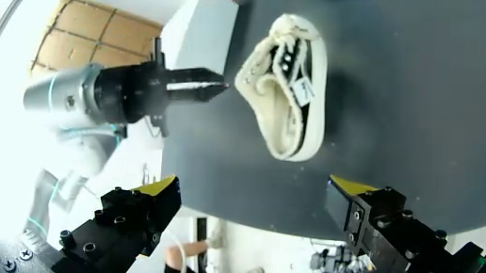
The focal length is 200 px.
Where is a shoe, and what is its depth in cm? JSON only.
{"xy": [280, 79], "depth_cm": 25.4}
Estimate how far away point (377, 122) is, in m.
0.227
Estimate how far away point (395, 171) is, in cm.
19.2
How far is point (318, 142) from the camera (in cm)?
26.8
